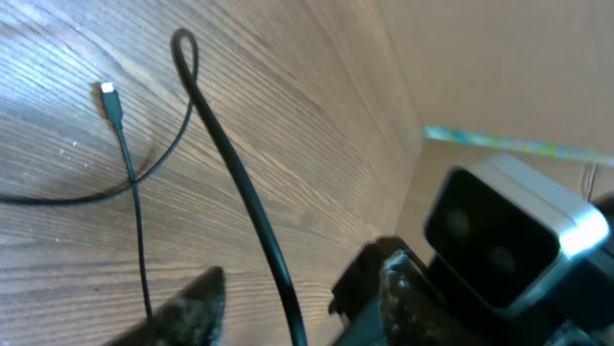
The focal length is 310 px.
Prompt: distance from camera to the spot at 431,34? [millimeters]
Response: about 629 millimeters

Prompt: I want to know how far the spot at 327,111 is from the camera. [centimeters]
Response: about 53.8 centimeters

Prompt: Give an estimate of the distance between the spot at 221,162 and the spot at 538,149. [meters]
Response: about 0.925 meters

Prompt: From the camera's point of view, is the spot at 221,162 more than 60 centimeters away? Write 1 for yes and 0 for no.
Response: 0

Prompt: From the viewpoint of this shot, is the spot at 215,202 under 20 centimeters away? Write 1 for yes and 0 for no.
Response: 0

